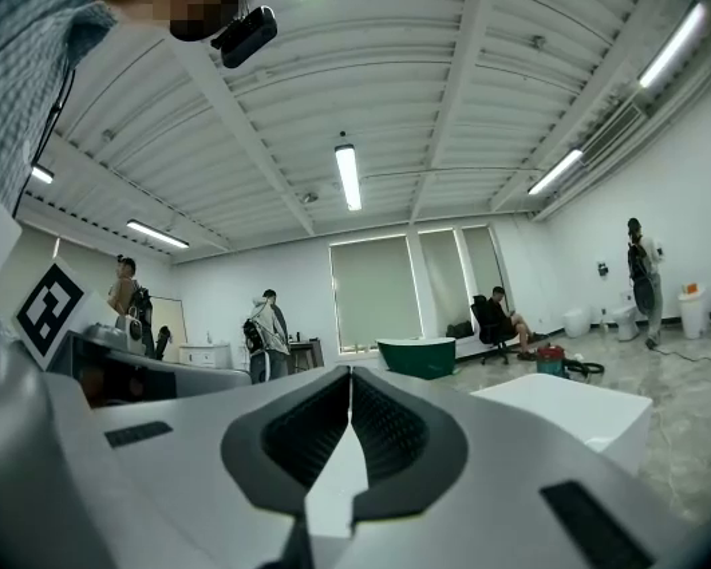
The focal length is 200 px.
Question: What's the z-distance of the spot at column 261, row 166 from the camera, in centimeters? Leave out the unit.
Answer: 202.8

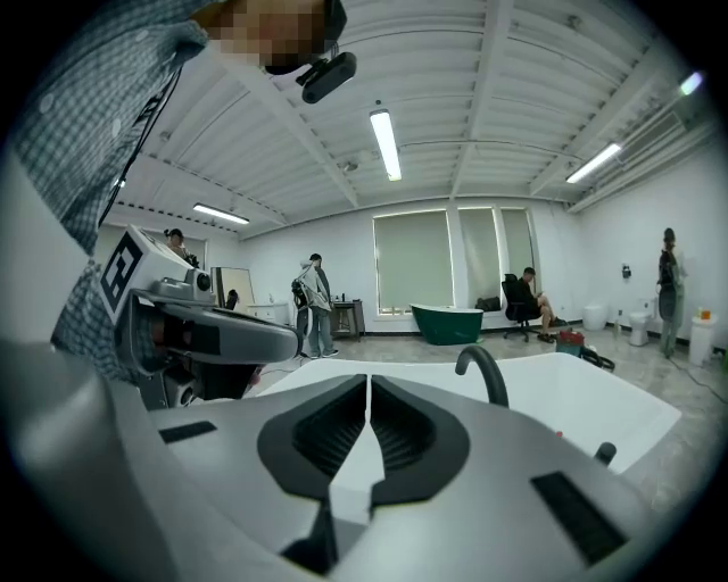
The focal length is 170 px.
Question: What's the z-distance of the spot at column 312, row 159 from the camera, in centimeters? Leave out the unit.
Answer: 233.3

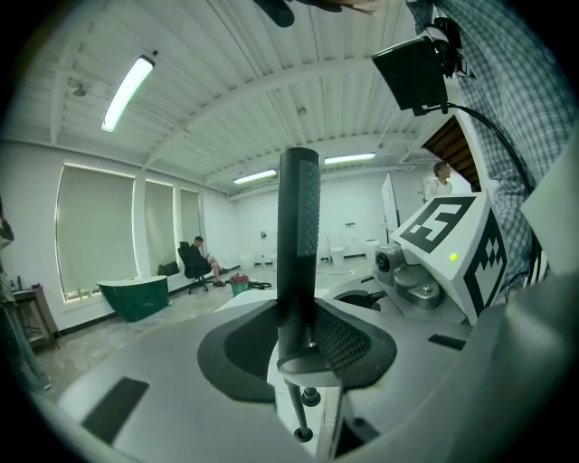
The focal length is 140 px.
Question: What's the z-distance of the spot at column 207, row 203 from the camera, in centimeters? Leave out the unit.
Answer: 409.8

